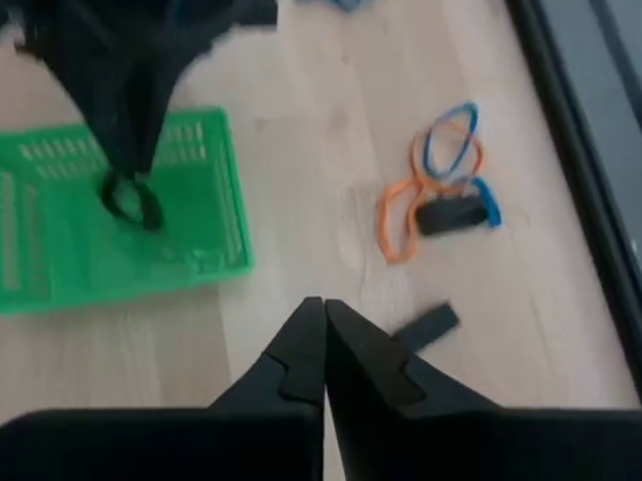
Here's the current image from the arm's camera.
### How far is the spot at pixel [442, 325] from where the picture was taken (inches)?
About 12.8 inches.

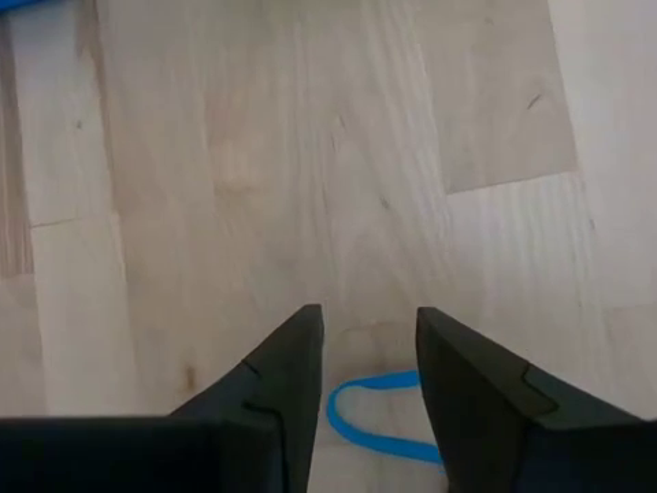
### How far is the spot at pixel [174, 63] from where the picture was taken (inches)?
About 7.7 inches.

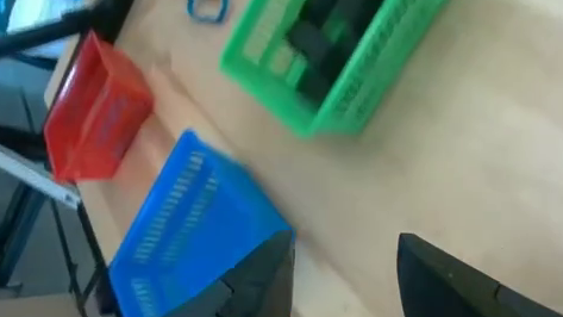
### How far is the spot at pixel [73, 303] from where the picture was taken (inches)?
About 92.0 inches.

